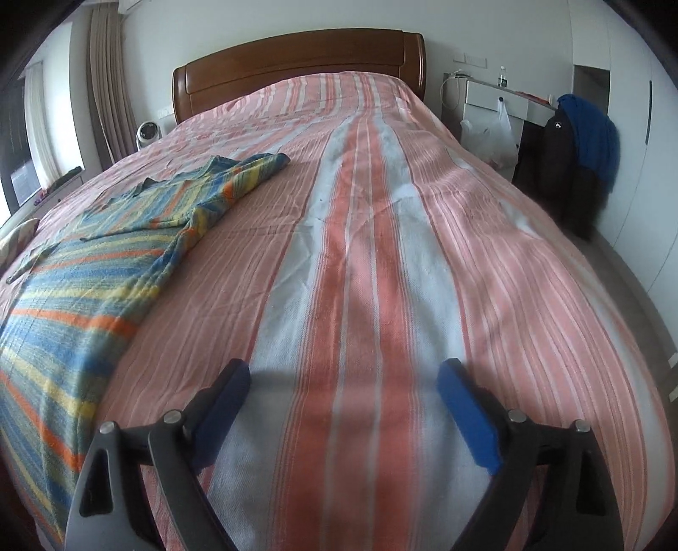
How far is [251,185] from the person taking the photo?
264 millimetres

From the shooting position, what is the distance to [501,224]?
0.611 ft

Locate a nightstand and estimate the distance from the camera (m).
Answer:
(491, 104), 1.002 m

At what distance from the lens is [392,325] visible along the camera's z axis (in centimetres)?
12.8

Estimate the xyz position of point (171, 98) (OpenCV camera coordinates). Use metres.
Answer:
(-1.445, -1.620, 1.387)

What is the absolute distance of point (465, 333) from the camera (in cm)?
12.0

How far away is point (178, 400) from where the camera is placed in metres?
0.10

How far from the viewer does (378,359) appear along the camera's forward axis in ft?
0.38

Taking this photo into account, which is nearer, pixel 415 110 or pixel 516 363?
pixel 516 363

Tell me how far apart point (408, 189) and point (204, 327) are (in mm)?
220

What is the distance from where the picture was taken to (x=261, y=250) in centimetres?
18.0

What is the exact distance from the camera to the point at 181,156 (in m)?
0.52

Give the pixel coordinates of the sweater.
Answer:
[85,271]

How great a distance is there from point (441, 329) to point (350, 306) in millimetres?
50

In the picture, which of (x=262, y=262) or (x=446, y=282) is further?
(x=262, y=262)

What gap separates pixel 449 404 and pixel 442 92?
6.628 ft

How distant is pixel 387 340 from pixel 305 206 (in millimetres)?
158

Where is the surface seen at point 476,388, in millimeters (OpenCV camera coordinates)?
(49, 36, 82)

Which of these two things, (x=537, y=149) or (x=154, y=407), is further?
(x=537, y=149)
